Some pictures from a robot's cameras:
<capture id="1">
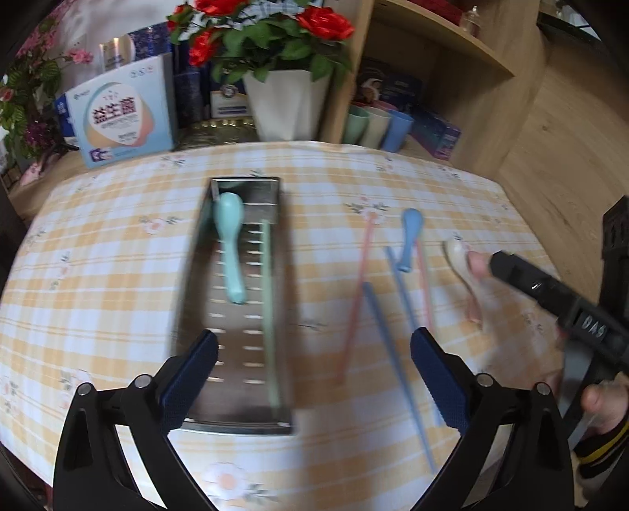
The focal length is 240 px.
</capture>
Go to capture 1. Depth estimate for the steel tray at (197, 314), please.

about 21 cm

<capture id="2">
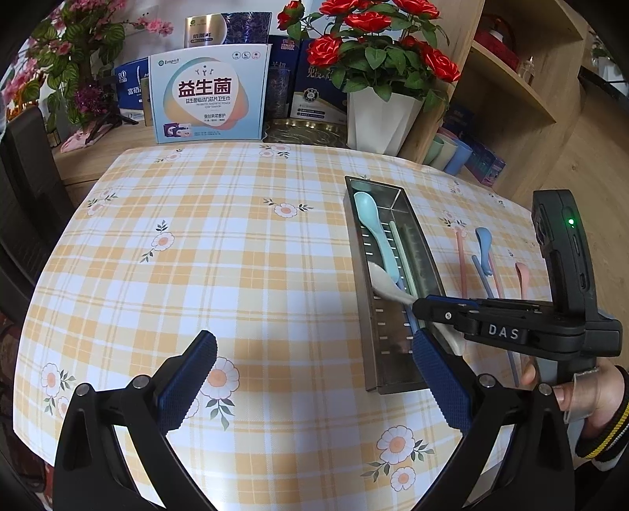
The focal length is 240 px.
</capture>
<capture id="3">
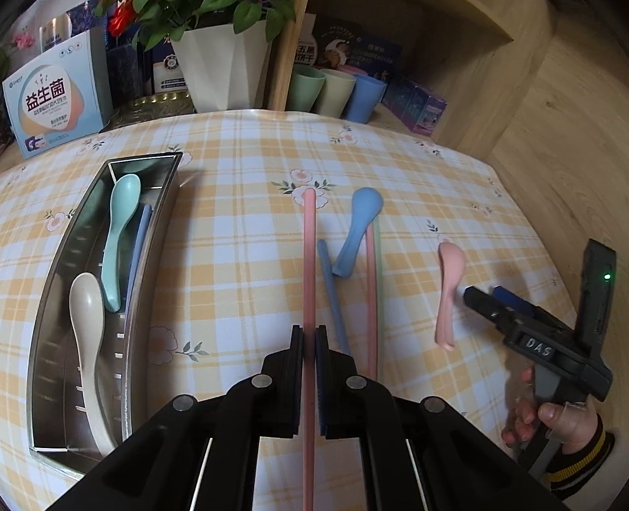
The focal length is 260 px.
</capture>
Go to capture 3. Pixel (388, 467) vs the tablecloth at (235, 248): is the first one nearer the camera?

yes

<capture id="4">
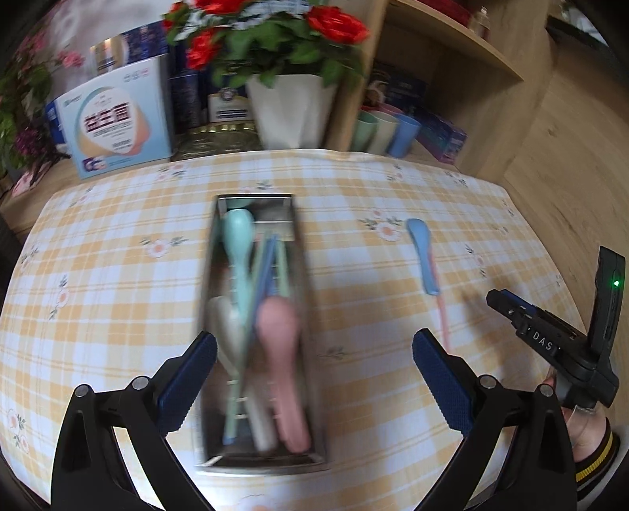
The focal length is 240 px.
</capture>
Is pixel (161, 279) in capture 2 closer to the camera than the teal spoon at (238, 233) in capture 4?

yes

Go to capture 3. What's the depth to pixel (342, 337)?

about 19 cm

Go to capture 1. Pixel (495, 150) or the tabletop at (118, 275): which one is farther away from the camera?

pixel (495, 150)

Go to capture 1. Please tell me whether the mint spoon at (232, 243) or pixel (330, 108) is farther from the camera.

pixel (330, 108)

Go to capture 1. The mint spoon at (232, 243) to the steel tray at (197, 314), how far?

about 9 cm

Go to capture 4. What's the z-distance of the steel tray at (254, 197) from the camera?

about 28 cm

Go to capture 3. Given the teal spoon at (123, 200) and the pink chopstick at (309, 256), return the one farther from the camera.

the teal spoon

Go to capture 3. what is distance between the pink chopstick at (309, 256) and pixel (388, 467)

about 12 cm

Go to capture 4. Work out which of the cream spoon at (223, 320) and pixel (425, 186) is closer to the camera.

the cream spoon at (223, 320)

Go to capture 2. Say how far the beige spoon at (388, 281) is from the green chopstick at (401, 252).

about 7 cm

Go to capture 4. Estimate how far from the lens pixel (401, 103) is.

about 62 cm

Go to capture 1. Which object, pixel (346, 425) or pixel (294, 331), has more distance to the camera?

pixel (294, 331)

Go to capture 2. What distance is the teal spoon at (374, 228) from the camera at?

about 31 cm

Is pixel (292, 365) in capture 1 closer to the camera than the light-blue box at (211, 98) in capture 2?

yes

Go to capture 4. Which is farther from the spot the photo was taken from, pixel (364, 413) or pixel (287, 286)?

pixel (287, 286)

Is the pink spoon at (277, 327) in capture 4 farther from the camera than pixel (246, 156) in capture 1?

no

